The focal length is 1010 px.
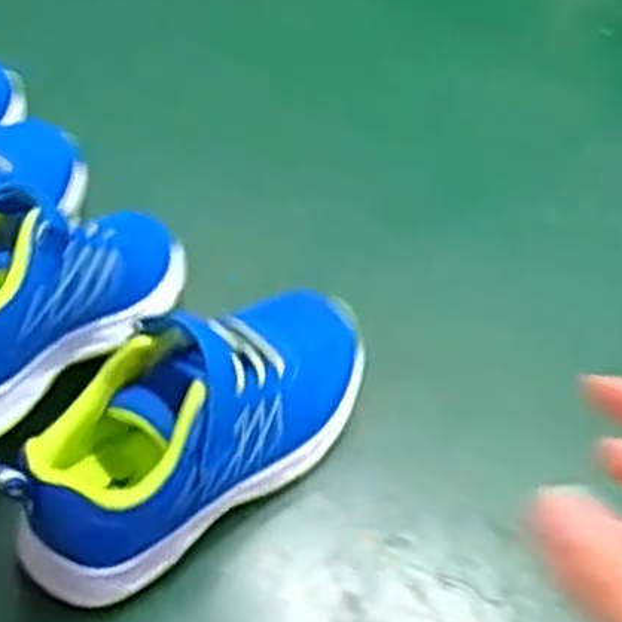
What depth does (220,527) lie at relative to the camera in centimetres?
48.0

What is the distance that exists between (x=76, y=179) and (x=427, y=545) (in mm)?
300

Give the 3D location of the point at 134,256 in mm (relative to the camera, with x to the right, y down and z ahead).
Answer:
(-92, -28, 525)

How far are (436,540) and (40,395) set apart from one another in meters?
0.196

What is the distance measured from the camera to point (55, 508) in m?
0.415

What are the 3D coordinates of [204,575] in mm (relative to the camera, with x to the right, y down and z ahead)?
(-49, 119, 469)

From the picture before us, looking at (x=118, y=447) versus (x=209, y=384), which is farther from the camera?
(x=118, y=447)

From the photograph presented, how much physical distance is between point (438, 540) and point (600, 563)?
0.229m

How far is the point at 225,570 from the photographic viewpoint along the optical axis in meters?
0.471

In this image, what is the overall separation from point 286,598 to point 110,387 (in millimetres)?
123

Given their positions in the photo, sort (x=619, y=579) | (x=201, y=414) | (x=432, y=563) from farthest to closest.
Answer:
(x=432, y=563) > (x=201, y=414) > (x=619, y=579)

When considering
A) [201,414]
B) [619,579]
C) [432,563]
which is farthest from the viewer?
[432,563]

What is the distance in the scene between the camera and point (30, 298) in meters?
0.452

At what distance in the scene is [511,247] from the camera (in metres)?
0.824

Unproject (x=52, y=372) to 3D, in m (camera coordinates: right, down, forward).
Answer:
(-0.121, 0.029, 0.473)

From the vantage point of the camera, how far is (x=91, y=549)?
427 millimetres

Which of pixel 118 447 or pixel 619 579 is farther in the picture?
pixel 118 447

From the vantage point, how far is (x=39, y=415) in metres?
0.472

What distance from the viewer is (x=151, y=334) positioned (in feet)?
1.520

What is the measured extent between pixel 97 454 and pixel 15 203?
0.126 meters

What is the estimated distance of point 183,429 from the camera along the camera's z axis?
1.417 ft

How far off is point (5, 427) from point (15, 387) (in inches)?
0.72
